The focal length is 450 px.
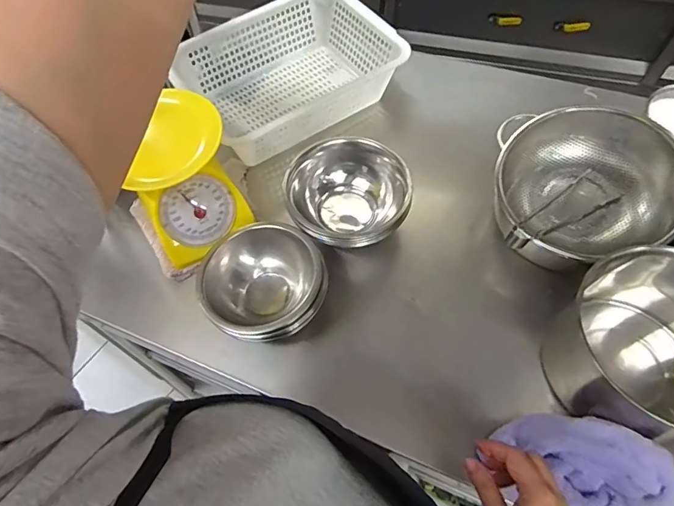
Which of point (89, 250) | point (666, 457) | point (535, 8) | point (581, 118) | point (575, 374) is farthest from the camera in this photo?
point (535, 8)

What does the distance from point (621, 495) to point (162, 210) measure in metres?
0.640

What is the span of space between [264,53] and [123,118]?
81.7 cm

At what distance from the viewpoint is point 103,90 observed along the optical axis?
0.386ft

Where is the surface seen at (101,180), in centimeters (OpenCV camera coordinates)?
(-7.2, -2.2, 13.1)

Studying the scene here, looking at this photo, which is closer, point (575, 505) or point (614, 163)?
point (575, 505)

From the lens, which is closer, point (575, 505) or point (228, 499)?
point (228, 499)

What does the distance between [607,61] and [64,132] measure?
5.536 ft

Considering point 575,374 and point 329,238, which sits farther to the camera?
point 329,238

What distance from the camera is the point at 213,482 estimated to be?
205mm

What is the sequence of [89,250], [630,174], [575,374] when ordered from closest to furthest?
[89,250] → [575,374] → [630,174]

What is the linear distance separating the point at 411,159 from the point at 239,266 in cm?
38.4

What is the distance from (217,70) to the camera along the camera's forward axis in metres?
0.825

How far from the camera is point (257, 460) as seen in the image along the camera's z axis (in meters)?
0.225

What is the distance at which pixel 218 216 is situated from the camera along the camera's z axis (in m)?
0.660

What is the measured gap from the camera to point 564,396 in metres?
0.557

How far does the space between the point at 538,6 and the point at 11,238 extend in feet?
5.235

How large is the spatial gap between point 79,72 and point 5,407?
9.5 cm

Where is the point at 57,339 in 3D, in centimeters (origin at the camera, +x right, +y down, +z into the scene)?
(-9.3, 2.9, 14.3)

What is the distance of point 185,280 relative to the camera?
668 mm

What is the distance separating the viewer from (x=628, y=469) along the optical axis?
46.6 centimetres

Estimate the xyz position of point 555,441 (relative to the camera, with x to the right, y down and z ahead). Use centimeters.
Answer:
(23.2, 20.1, 50.0)

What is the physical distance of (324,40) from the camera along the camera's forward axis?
0.891m
